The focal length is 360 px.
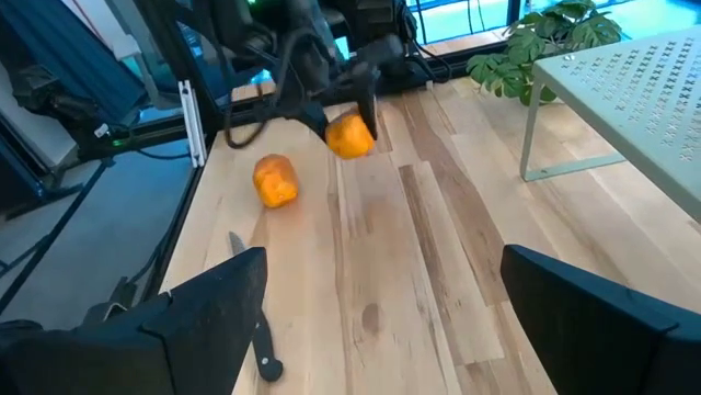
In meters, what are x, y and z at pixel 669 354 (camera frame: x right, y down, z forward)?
(0.050, 0.025, 0.057)

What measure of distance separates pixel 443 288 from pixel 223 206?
0.334m

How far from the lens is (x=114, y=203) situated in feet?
6.757

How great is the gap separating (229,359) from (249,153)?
563 mm

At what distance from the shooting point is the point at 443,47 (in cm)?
75.6

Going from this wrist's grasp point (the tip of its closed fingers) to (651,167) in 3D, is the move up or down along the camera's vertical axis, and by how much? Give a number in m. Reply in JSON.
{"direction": "up", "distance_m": 0.038}

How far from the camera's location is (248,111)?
69.8cm

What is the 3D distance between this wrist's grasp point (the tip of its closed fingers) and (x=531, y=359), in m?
0.256

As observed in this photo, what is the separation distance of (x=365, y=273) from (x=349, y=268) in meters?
0.020

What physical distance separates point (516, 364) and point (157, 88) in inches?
80.88

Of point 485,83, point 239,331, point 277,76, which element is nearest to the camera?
point 239,331

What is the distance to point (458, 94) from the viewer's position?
0.620 m

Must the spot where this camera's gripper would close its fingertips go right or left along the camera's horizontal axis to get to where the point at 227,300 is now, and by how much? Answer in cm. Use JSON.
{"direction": "left", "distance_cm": 4.0}

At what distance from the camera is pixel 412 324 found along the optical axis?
1.099ft

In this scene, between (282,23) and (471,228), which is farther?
(471,228)

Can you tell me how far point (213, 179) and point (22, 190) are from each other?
2483 millimetres

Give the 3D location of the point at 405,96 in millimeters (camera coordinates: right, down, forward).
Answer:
(88, -188, 652)

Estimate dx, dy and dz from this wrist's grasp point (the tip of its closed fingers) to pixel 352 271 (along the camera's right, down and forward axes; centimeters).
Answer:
(-1.7, 6.2, 28.3)

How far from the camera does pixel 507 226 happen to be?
1.299 ft

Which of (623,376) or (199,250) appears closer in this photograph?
(623,376)

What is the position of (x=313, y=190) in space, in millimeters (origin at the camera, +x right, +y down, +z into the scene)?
(-63, -11, 506)

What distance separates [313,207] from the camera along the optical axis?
0.479 metres

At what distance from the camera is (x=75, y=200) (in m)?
2.177

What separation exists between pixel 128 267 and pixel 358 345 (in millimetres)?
329

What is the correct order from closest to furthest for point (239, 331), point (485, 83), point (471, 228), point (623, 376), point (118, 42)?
point (623, 376)
point (239, 331)
point (471, 228)
point (485, 83)
point (118, 42)

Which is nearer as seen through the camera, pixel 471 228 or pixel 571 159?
pixel 471 228

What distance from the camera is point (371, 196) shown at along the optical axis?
0.474m
